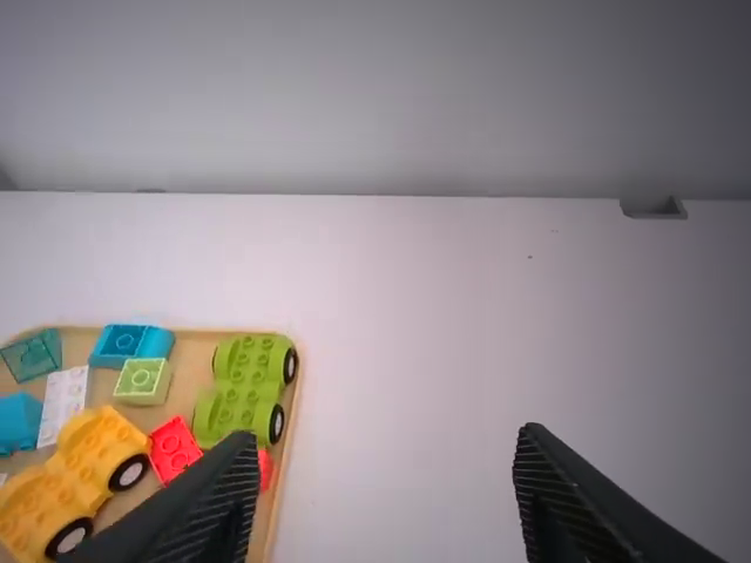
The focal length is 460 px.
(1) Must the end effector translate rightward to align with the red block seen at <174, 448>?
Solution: No.
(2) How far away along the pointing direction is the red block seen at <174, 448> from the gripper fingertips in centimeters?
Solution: 17.2 centimetres.
